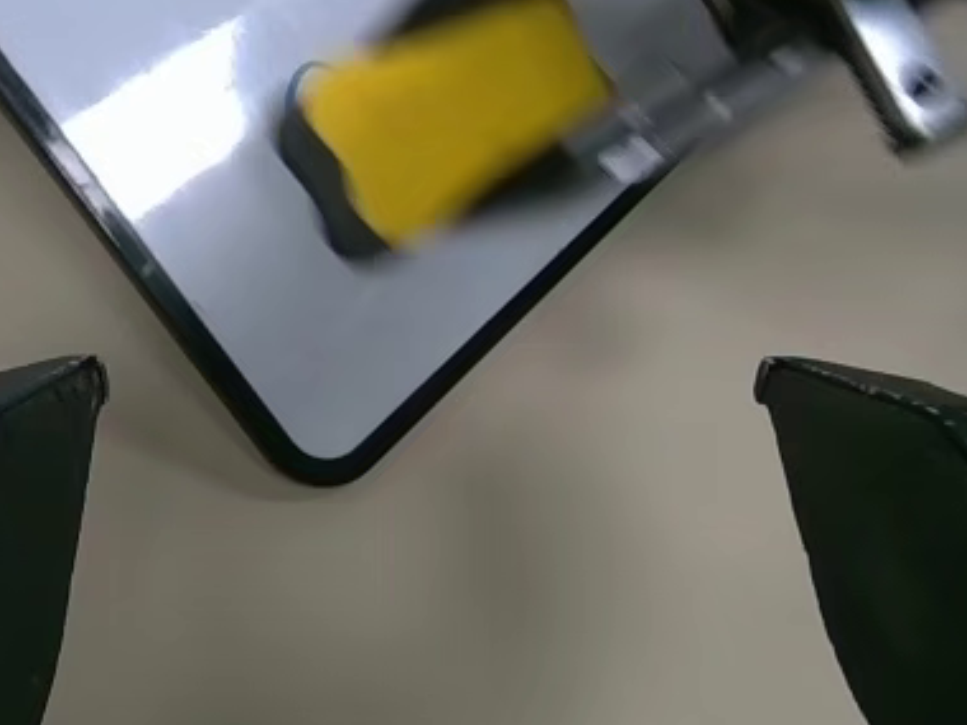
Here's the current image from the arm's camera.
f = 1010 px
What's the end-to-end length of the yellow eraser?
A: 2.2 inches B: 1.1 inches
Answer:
A
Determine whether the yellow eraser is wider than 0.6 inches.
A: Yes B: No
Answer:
A
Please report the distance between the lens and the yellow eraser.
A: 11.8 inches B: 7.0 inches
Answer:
B
